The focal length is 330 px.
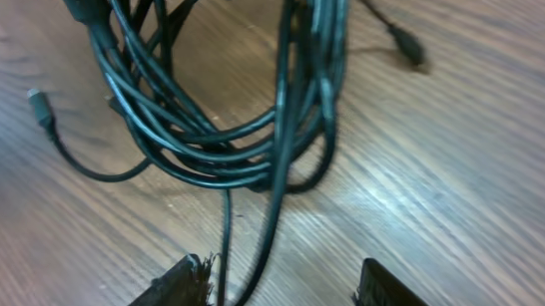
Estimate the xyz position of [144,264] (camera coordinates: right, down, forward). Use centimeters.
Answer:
(-10.0, 8.8, 25.8)

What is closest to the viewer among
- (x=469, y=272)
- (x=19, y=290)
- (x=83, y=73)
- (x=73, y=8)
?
(x=73, y=8)

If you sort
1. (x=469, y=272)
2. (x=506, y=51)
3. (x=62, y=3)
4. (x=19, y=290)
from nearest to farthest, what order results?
1. (x=469, y=272)
2. (x=506, y=51)
3. (x=19, y=290)
4. (x=62, y=3)

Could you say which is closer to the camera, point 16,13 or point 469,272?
point 469,272

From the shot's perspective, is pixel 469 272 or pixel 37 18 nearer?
pixel 469 272

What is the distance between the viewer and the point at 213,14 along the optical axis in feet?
0.982

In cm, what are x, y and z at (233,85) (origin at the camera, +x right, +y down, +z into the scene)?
(-3.3, -5.8, 27.8)

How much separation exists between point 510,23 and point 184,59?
268 millimetres

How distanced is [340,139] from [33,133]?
28.5 centimetres

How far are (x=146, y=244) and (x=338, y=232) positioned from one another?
15.2cm

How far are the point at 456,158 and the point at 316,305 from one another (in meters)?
0.144

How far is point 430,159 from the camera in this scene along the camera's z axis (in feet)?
0.750

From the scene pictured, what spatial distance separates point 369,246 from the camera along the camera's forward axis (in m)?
0.224

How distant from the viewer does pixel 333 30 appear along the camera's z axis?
0.368ft

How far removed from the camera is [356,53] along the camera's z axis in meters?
0.260

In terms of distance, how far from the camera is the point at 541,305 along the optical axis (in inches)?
7.63

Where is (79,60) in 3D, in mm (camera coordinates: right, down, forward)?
(-187, -90, 322)

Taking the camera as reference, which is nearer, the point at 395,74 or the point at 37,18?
the point at 395,74

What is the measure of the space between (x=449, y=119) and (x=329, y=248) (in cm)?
13.0

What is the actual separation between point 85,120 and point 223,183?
229mm

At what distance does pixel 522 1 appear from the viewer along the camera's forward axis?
24.0cm

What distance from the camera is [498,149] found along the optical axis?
0.722 feet

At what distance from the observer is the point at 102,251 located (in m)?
0.268
